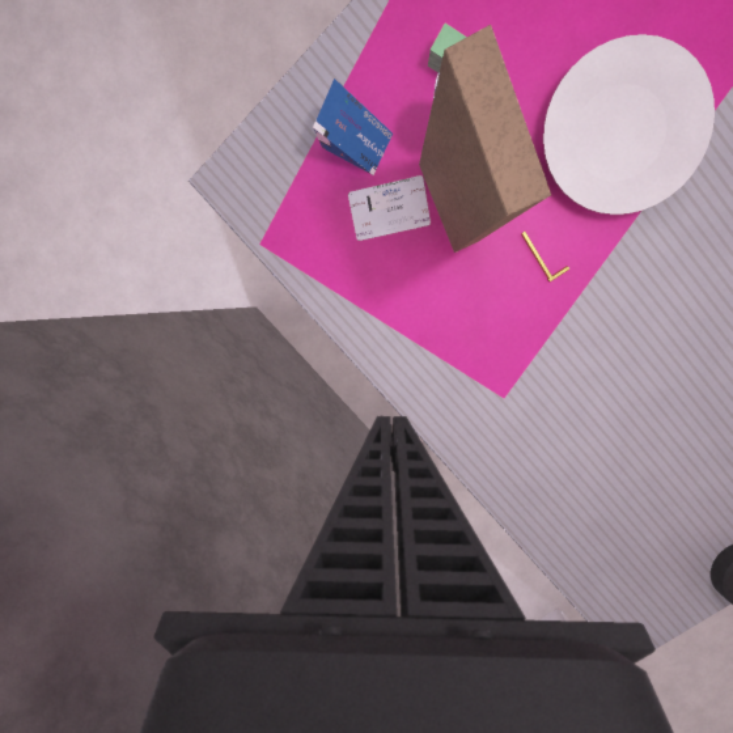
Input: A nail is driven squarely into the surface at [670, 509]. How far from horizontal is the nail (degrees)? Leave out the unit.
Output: 90
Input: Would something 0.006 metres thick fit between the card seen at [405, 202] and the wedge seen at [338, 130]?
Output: Yes
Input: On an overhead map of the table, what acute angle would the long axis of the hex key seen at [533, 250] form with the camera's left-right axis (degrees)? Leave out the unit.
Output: 55
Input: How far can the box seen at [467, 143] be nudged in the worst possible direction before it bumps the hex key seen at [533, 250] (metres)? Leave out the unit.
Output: 0.047
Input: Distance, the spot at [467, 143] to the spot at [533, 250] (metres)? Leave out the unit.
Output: 0.208
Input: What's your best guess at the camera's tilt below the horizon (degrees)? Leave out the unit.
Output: 79
